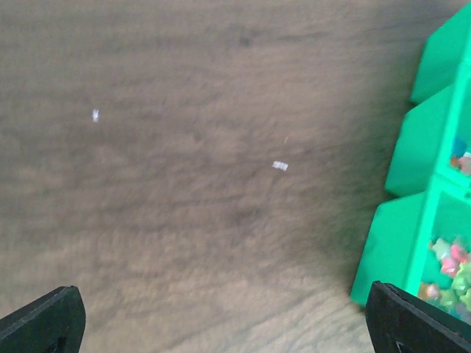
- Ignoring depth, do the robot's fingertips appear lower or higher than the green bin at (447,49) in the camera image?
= lower
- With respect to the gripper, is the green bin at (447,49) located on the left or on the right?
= right
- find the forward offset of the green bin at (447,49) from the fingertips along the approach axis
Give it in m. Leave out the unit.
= 0.29
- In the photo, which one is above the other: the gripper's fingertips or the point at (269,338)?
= the gripper's fingertips
